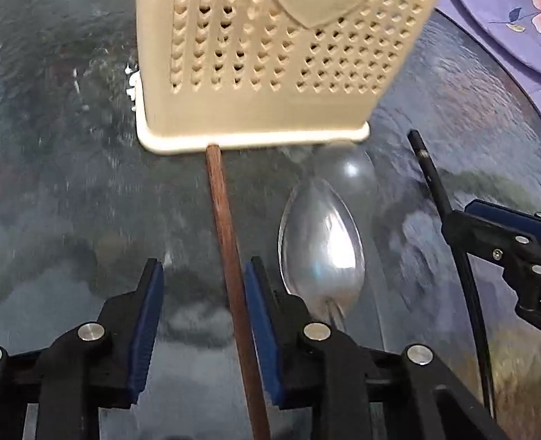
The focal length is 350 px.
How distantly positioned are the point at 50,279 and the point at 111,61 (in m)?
0.15

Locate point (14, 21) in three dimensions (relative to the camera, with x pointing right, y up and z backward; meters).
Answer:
(-0.208, 0.163, -0.194)

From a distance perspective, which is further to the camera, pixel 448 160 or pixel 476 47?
pixel 476 47

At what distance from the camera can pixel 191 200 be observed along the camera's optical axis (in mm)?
152

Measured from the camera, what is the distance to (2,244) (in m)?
0.12

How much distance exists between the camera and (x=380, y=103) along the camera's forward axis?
230mm

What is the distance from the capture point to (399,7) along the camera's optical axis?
0.399 feet

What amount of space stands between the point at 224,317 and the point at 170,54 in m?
0.10

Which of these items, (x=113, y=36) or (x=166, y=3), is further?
(x=113, y=36)

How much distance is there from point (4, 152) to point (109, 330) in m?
0.13

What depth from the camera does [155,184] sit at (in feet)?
0.50

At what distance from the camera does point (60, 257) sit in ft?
0.40

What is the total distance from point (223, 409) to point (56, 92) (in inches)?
7.38

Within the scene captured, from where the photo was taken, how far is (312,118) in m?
0.17

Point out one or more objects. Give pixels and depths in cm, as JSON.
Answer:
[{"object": "metal spoon", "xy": [321, 249], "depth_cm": 13.4}, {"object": "brown chopstick", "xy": [227, 227], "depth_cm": 14.9}]

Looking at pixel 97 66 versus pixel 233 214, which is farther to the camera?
pixel 97 66

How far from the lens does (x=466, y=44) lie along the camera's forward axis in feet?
1.25

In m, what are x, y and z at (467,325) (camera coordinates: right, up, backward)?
(0.105, -0.057, -0.155)
